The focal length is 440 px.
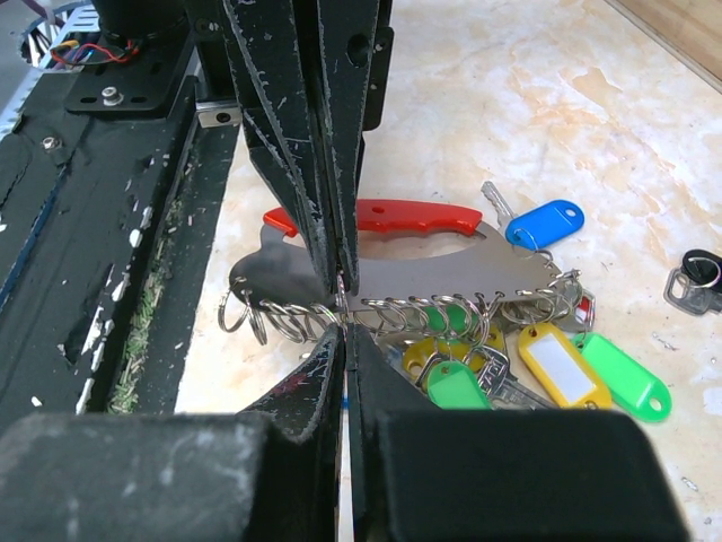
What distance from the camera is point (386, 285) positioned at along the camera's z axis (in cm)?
18.0

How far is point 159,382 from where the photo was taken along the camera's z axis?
22.4 centimetres

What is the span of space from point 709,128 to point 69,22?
1.578 feet

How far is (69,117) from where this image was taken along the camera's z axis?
29.6 cm

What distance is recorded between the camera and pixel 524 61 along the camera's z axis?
31.9cm

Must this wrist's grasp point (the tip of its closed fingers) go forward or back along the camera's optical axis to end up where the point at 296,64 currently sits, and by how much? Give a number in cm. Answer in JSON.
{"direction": "back", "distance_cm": 1.9}

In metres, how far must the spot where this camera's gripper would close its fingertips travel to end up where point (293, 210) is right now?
0.058

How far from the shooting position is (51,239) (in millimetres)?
248

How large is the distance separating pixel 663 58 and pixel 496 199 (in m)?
0.189

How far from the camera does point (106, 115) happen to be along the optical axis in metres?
0.295

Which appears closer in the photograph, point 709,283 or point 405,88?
point 709,283

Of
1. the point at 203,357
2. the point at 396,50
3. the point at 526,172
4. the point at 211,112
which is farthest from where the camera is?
the point at 396,50

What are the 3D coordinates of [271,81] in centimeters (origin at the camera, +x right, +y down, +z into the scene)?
(-2.7, -5.7, 13.1)

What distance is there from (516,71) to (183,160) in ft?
0.794

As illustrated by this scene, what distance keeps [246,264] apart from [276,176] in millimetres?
39

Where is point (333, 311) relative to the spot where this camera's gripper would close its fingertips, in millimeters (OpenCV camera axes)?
(-6, -7, 13)

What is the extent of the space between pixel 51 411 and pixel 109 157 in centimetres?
16.1

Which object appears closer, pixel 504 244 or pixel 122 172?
pixel 504 244

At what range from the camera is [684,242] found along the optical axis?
9.28 inches

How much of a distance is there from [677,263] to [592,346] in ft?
0.248

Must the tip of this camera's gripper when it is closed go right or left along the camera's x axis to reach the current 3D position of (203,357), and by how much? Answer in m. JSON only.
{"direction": "left", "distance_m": 0.072}

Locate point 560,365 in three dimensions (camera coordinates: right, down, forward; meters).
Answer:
(0.089, 0.041, 0.197)

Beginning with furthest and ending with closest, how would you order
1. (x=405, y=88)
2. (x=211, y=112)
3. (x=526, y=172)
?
(x=405, y=88)
(x=526, y=172)
(x=211, y=112)

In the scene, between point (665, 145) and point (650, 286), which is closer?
point (650, 286)

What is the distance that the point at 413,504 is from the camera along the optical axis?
31 mm

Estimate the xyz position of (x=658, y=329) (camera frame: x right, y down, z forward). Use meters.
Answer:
(0.144, 0.026, 0.211)

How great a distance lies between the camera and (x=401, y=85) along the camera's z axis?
31.1 centimetres
